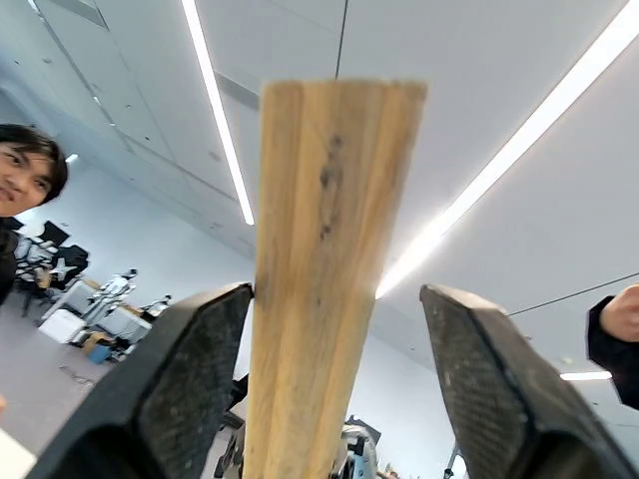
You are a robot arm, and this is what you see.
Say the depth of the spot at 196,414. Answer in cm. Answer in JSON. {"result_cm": 6.7}
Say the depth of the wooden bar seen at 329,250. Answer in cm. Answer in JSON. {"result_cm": 8.7}
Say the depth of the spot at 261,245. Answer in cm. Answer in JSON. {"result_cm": 9.1}
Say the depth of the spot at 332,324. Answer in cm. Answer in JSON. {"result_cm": 9.7}
